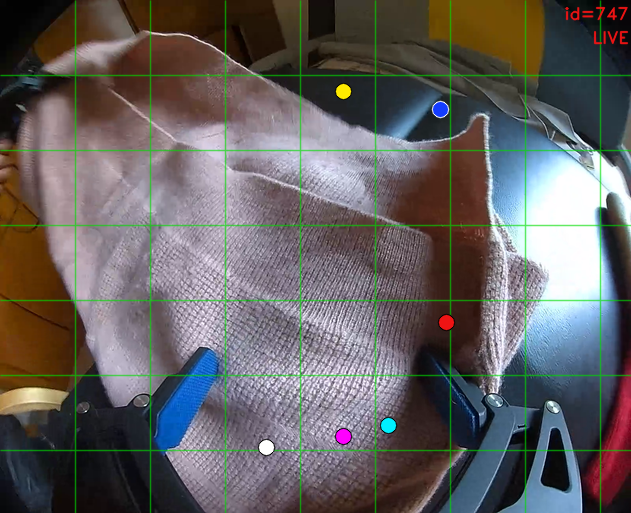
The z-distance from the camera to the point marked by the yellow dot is 28.4 cm.
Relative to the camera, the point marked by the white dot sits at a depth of 9.6 cm.
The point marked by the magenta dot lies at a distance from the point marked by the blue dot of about 35.5 cm.
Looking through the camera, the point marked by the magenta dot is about 9.7 cm away.
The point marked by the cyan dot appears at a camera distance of 9.8 cm.
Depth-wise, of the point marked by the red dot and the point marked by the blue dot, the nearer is the point marked by the red dot.
